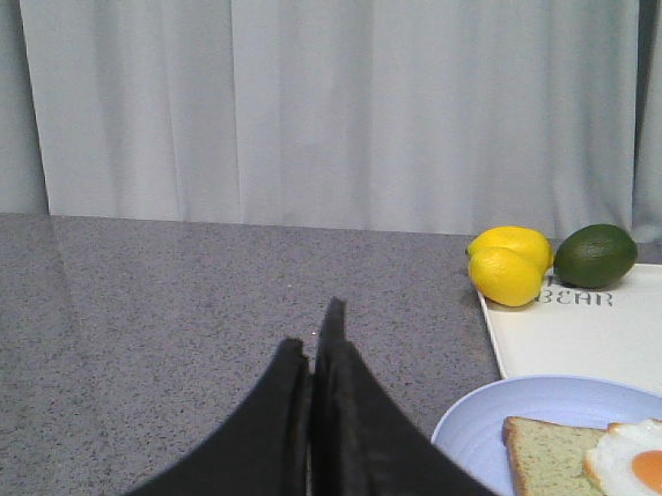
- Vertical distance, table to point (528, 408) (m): 0.015
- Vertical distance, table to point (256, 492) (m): 0.245
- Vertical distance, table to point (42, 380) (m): 0.000
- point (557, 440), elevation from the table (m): 0.024
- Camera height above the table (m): 0.295
